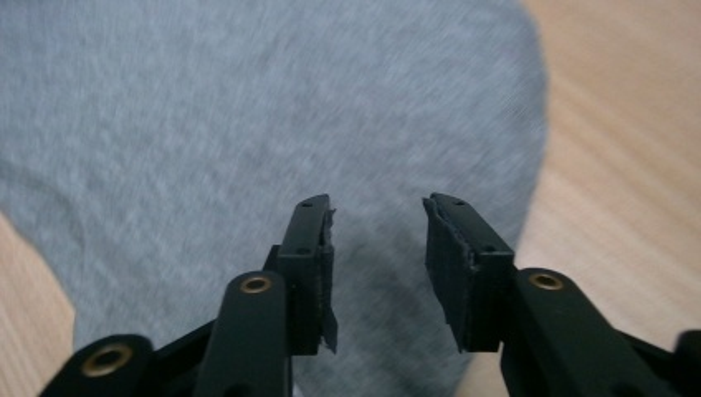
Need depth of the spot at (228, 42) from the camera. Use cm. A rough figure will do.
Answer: 15 cm.
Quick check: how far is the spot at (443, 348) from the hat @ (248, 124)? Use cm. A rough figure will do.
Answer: 10 cm.
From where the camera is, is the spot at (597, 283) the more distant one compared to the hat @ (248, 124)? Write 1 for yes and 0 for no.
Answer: 0
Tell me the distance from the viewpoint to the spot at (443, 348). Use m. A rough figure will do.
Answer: 0.09 m.
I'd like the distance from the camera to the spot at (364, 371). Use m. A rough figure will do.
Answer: 0.08 m.
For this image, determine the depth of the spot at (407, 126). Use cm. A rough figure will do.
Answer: 14 cm.
